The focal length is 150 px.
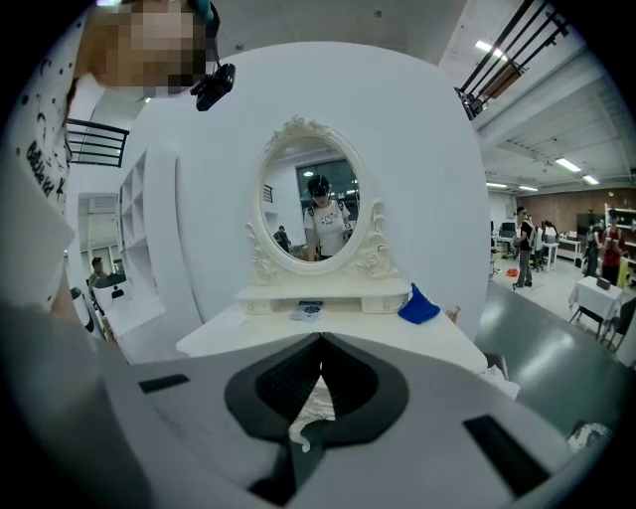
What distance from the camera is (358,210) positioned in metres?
0.595

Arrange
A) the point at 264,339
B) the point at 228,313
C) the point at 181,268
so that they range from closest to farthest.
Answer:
1. the point at 264,339
2. the point at 228,313
3. the point at 181,268

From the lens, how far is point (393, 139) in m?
0.506

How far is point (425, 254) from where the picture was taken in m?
0.564

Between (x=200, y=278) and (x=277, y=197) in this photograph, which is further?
(x=200, y=278)

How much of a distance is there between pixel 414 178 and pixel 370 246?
0.347m

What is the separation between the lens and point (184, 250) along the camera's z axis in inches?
34.13

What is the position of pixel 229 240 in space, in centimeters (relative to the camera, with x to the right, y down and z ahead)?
(-50.6, -9.8, 75.5)

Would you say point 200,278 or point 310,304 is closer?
point 310,304

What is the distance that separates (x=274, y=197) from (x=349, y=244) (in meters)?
0.407

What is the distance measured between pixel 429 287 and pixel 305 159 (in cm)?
79.8

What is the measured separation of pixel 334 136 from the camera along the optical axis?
0.524 m

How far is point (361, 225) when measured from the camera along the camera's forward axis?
23.07 inches

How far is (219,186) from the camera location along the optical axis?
2.347 ft

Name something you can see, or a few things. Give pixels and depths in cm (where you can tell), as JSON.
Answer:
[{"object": "blue cloth", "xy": [418, 306], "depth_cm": 42.8}, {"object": "oval carved mirror", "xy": [310, 204]}]

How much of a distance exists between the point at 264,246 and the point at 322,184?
38.2 centimetres

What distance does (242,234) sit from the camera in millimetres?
727

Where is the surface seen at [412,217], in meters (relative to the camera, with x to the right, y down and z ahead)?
(0.380, -0.167, 0.550)
